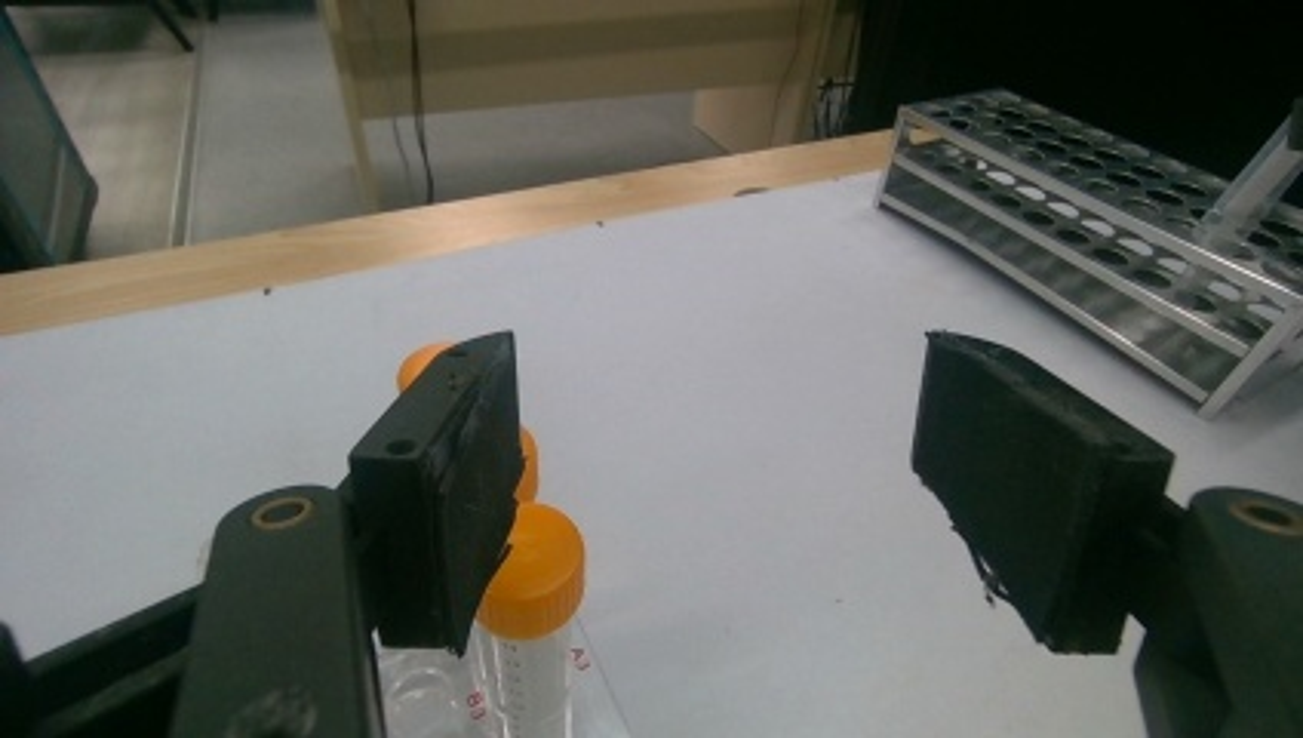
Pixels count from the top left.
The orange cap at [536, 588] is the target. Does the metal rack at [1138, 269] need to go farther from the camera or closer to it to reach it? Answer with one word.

closer

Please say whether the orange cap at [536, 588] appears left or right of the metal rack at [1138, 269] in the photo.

left

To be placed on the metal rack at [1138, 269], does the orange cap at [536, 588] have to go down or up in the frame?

up

